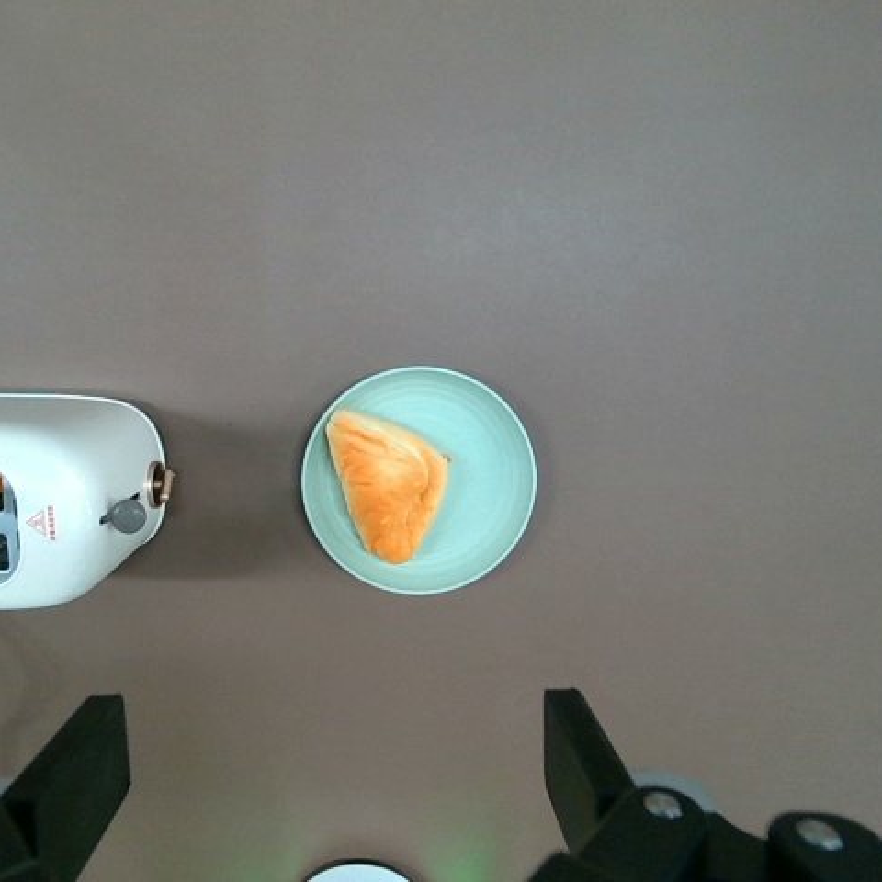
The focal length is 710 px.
- width across the green plate at (454, 412) (cm): 19.8
- farther from camera (the small grey knob at (127, 515) vs the green plate at (454, 412)): green plate
